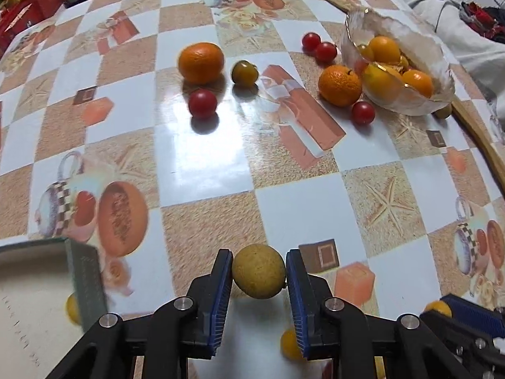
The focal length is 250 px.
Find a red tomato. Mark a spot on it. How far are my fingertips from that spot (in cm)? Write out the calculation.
Where the fingertips would meet: at (259, 257), depth ≈ 13.1 cm
Red tomato: at (202, 103), depth ≈ 16.6 cm
Forward = object depth - fingertip depth = 16.6 - 13.1 = 3.5 cm
Right of the fingertips ≈ -4.1 cm
Down from the fingertips ≈ -9.8 cm
Total distance = sqrt(forward^2 + right^2 + down^2) = sqrt(3.5^2 + (-4.1)^2 + (-9.8)^2) = 11.2 cm
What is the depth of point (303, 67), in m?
0.211
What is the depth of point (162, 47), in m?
0.209
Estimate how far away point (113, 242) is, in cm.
14.4
